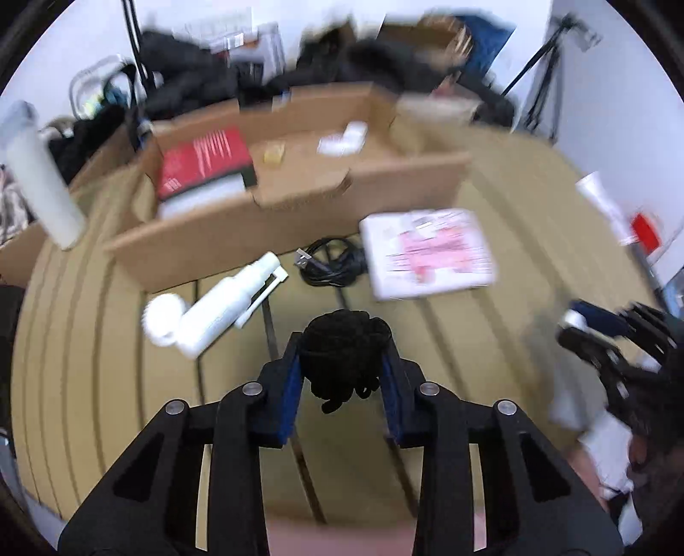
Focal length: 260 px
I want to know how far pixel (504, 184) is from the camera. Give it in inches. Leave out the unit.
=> 12.6
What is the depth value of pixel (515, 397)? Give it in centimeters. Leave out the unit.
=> 15.6
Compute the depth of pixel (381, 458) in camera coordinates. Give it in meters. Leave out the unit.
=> 0.135
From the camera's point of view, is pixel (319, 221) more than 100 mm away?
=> yes
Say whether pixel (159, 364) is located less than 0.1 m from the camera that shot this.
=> no
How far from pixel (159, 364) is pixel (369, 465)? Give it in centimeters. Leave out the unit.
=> 16.7
